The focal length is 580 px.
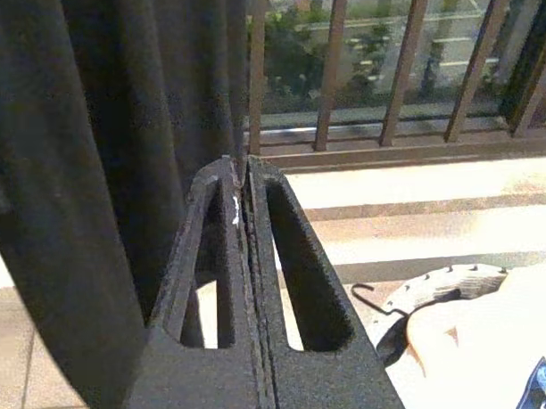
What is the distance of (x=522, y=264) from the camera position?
4.942 ft

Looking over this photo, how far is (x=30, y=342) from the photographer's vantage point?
4.110ft

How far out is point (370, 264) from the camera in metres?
1.46

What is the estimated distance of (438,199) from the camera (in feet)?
4.25

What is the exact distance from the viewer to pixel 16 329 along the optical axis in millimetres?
1273

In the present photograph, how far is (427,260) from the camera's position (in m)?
1.47

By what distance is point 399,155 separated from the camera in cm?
132.6
